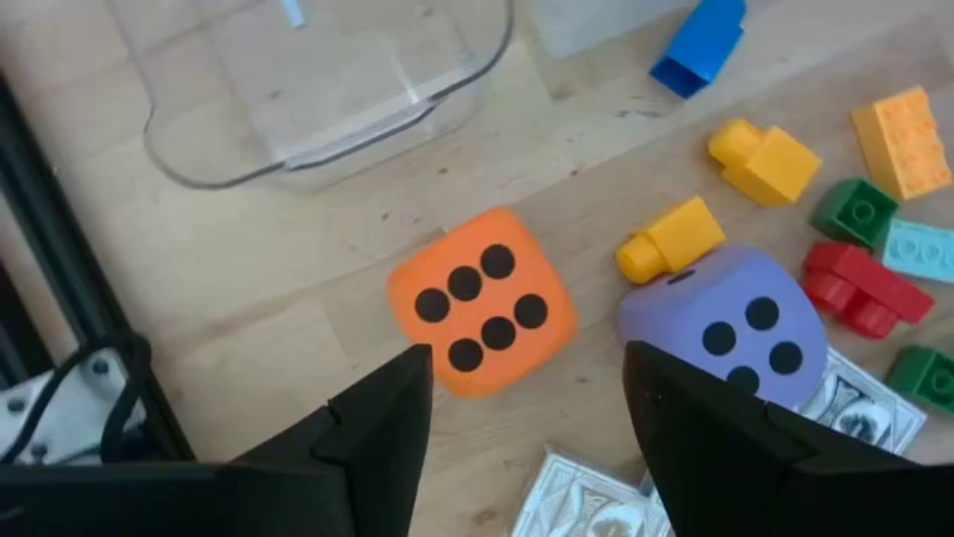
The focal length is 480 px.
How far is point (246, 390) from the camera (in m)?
0.323
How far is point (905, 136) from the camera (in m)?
0.282
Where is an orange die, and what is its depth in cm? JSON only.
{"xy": [480, 303], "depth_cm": 23.5}
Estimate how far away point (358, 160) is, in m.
0.311
